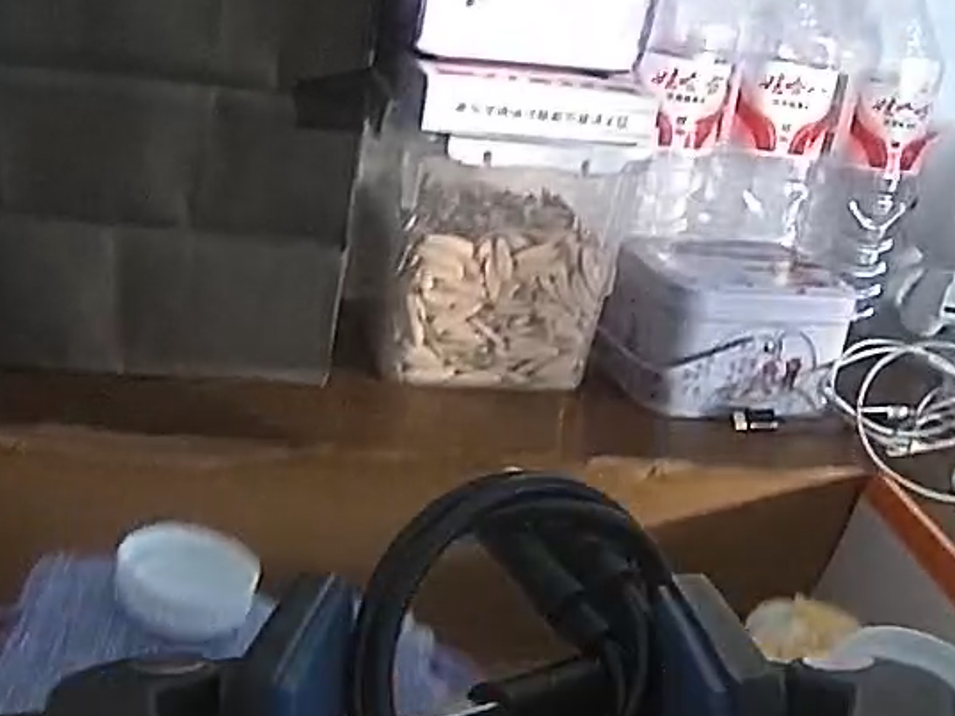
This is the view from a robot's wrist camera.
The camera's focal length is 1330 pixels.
- Want the white plastic container at [708, 324] closer to the image centre? Push it from which side, left or right?
- Right.
- Would the white plastic container at [708, 324] sit on the left once the photo is rotated through 180 degrees?
- Yes.
